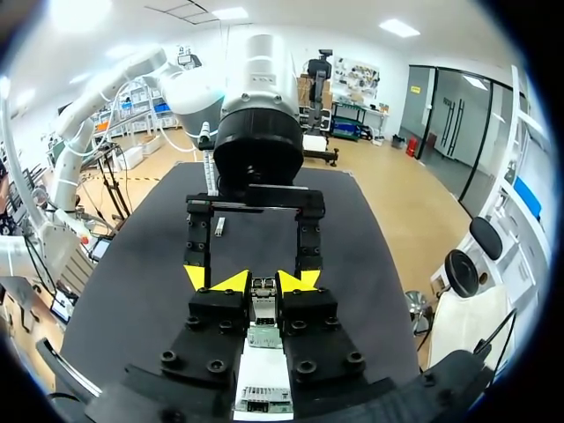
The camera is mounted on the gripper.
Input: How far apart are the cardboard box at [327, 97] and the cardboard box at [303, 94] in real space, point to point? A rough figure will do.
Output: Approx. 45 cm.
